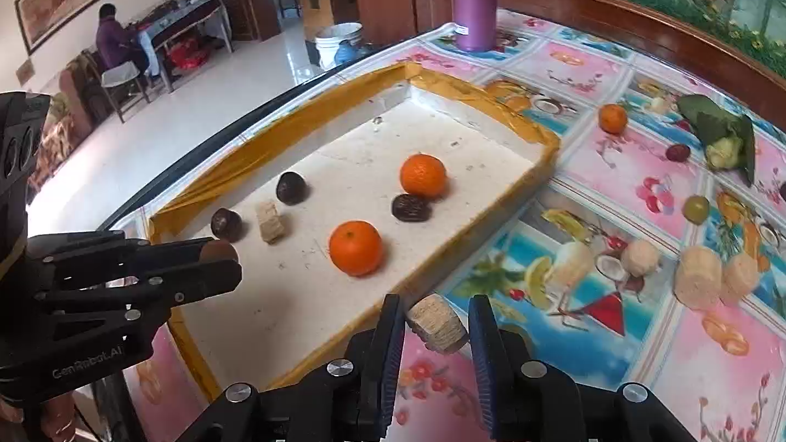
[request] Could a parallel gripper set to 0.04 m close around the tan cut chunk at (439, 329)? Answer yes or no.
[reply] Yes
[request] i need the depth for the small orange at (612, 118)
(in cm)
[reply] 29.4 cm.
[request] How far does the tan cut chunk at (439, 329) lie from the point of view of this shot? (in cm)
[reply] About 11.2 cm from the camera.
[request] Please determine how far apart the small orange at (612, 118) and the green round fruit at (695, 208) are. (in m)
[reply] That's roughly 0.124 m.
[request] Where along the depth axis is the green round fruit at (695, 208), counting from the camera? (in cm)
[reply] 21.9 cm from the camera.
